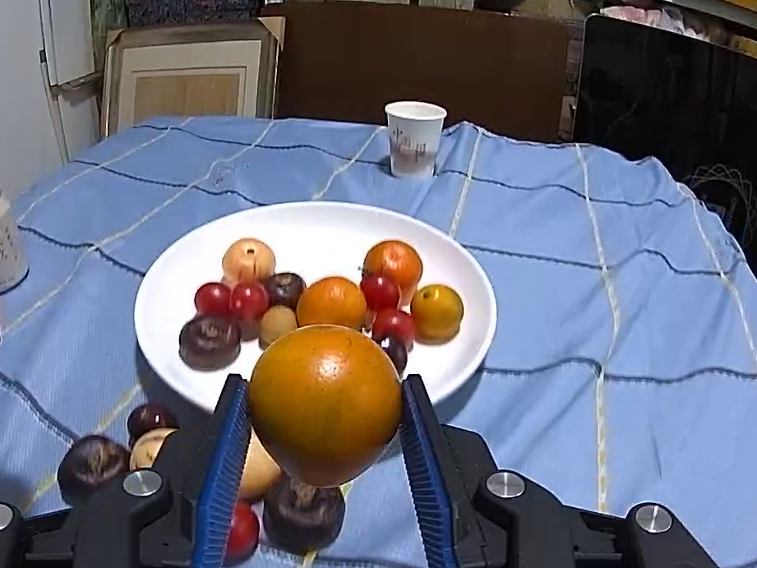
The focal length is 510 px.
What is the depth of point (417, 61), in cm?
132.5
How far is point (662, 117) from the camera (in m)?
1.084
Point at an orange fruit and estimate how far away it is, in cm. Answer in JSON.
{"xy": [325, 413], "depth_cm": 10.4}
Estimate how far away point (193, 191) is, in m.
0.577
